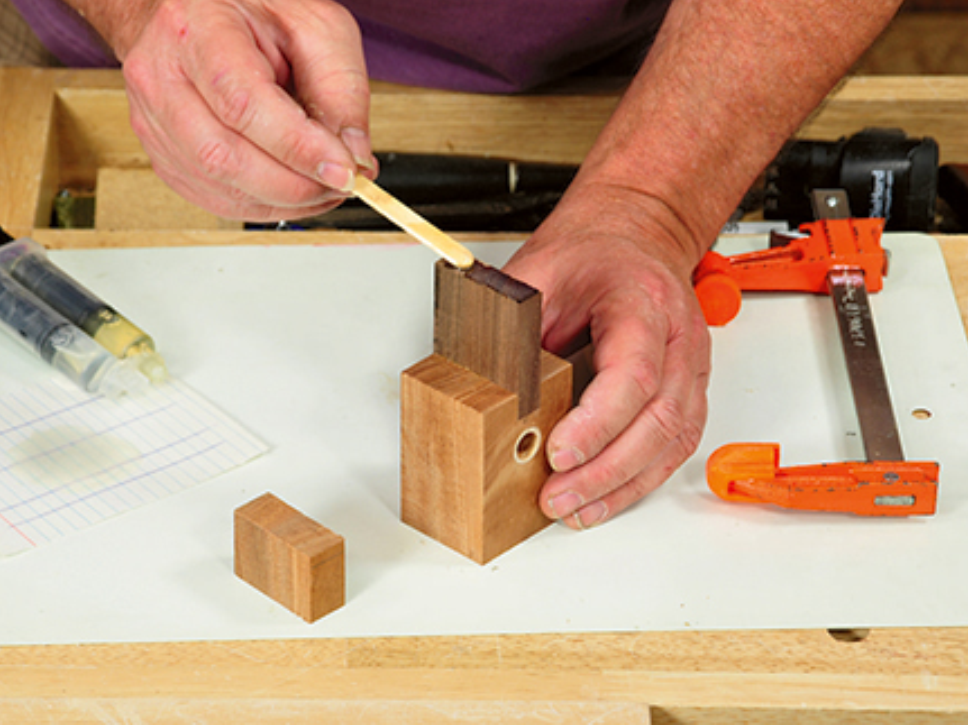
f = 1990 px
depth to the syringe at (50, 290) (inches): 36.8
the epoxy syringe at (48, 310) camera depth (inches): 36.3
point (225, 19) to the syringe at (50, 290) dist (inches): 6.8
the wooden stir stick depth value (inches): 31.6
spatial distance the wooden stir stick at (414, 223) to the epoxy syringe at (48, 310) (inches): 8.4
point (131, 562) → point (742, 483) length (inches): 10.1
